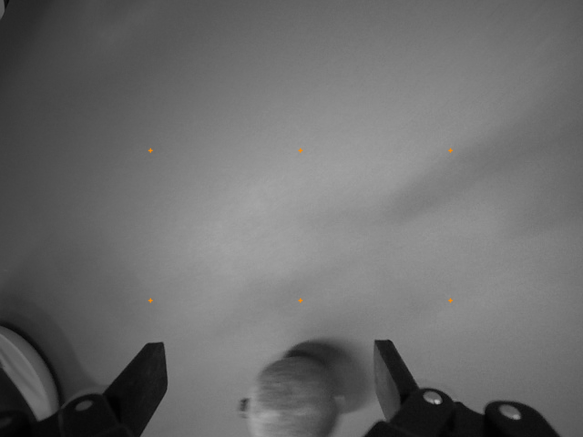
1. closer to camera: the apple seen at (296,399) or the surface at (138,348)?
apple seen at (296,399)
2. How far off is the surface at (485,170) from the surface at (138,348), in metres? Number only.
0.386
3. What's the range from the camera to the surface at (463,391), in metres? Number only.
0.274
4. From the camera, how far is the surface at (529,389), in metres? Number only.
0.256
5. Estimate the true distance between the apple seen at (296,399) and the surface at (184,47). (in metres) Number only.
0.297
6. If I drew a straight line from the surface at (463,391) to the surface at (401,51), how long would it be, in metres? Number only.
0.259
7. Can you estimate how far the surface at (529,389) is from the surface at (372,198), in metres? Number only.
0.181
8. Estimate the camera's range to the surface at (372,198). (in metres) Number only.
0.270
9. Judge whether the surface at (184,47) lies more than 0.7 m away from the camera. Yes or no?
no
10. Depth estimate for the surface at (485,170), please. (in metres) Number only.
0.238
